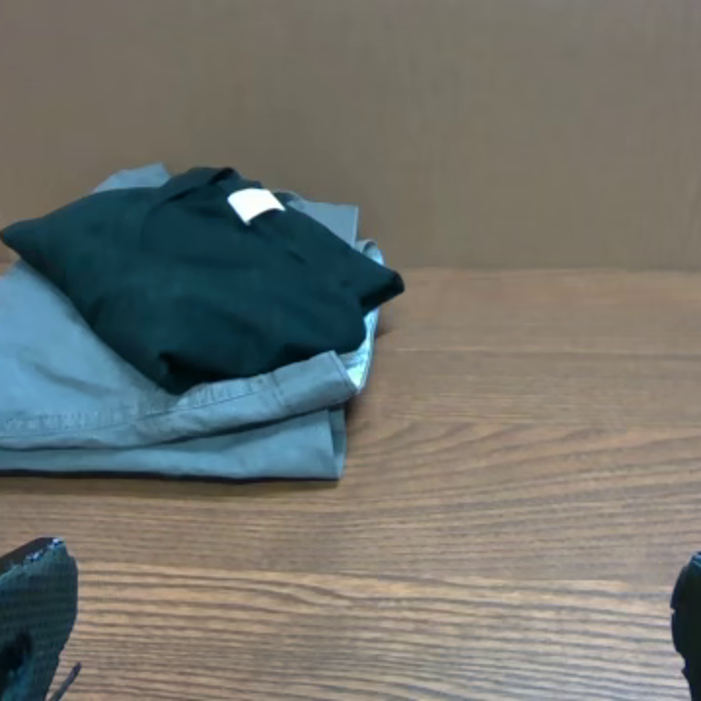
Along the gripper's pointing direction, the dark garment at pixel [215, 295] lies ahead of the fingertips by 26.9 centimetres.
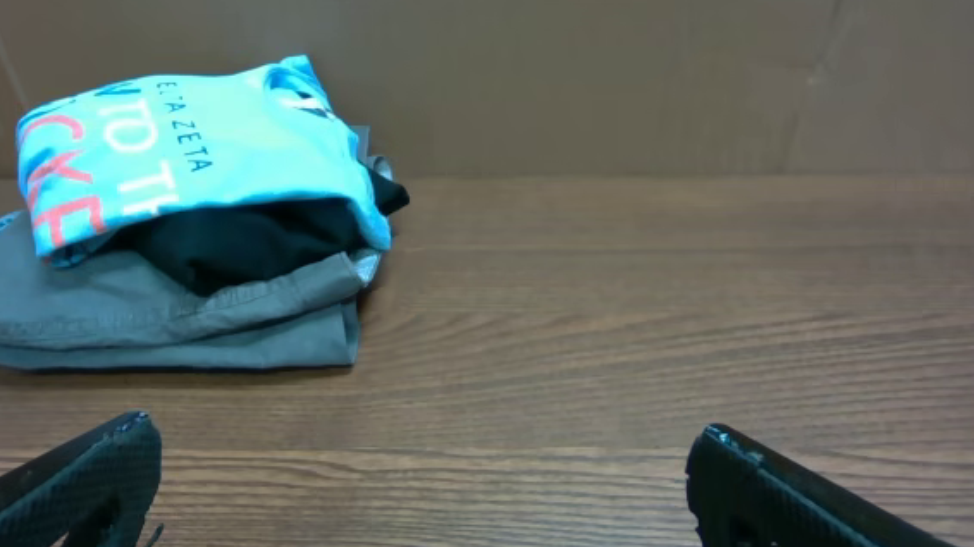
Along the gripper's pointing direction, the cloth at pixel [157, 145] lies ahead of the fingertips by 28.3 centimetres.
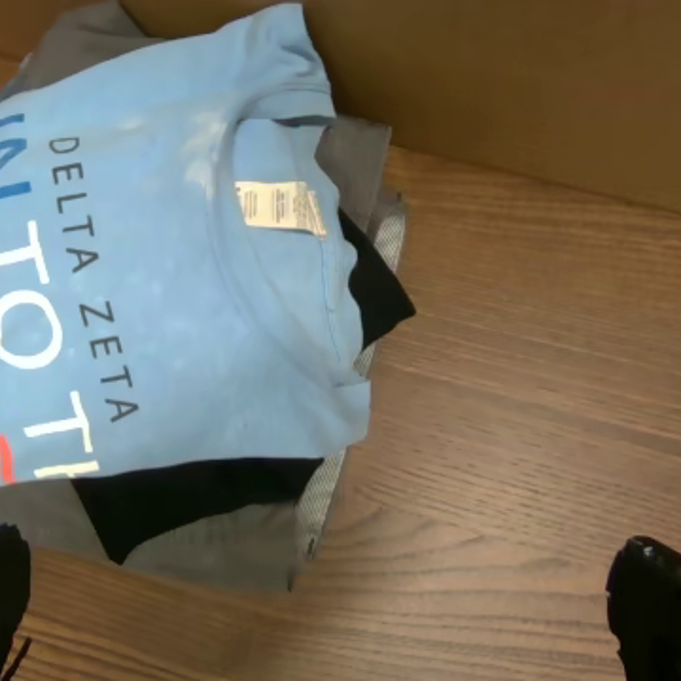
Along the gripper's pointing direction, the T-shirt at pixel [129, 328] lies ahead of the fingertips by 19.6 centimetres.
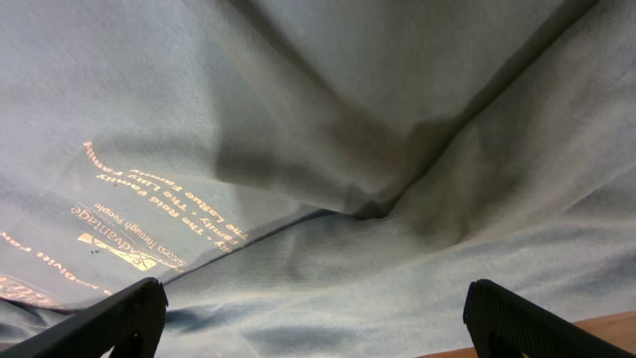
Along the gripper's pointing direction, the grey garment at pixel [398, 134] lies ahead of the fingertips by 3.4 centimetres.
